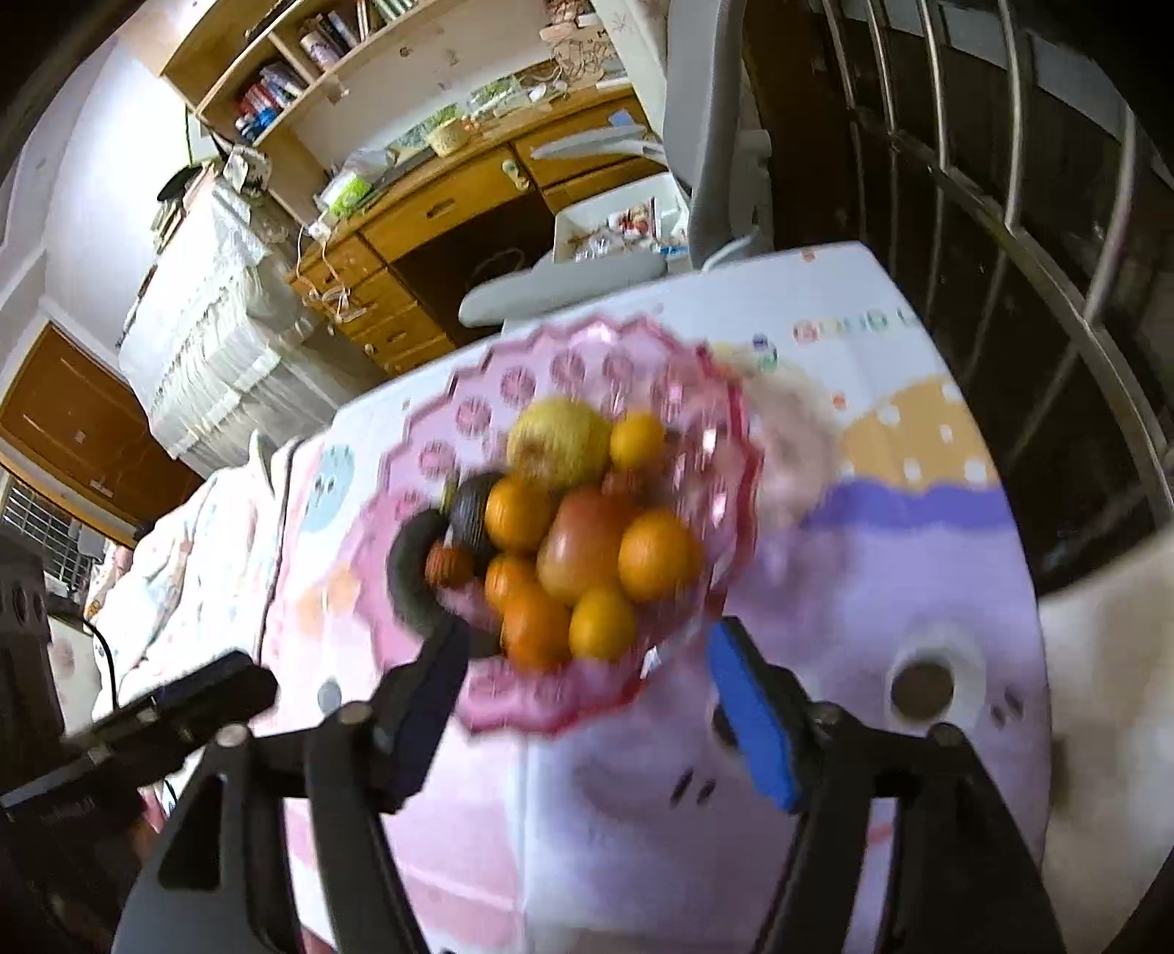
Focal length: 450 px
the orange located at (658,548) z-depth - 20 cm
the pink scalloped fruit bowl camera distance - 30 cm
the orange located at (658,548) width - 4 cm
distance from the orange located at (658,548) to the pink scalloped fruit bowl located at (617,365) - 15 cm
